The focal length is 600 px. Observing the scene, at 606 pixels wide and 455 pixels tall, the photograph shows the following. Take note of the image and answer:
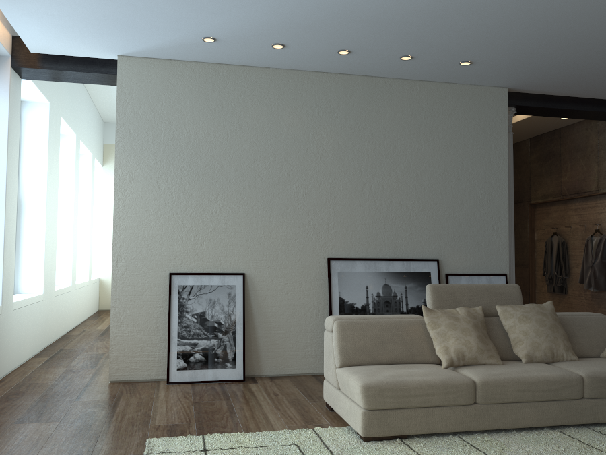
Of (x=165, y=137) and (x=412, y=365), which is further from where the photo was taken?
(x=165, y=137)

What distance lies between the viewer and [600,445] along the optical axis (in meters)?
3.57

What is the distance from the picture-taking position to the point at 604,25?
4.66m

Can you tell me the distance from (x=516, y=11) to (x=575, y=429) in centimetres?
300

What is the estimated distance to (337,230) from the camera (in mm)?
5935

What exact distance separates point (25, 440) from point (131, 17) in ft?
10.3

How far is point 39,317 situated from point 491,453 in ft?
18.2

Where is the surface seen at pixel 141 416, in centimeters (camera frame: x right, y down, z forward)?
(-114, 134, 427)

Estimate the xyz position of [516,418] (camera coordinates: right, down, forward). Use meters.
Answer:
(1.38, 1.24, 3.84)

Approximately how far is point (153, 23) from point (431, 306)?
10.3 ft

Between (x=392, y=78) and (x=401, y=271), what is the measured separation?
6.53ft

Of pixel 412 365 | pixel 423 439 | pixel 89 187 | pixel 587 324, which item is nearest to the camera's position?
pixel 423 439

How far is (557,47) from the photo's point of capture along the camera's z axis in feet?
17.0

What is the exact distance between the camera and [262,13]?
4.57 metres

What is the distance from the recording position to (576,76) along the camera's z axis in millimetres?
5982

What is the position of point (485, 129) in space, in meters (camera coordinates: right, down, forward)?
(1.95, -1.05, 6.33)

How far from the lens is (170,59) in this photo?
5.67 m

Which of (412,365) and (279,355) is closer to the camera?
(412,365)

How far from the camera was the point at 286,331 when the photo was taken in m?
5.78

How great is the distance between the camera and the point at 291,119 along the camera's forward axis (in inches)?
232

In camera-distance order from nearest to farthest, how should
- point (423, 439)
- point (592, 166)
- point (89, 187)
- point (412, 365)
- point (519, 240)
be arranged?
point (423, 439) → point (412, 365) → point (592, 166) → point (519, 240) → point (89, 187)

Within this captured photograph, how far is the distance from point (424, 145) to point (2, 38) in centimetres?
409

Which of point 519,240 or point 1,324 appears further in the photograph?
point 519,240
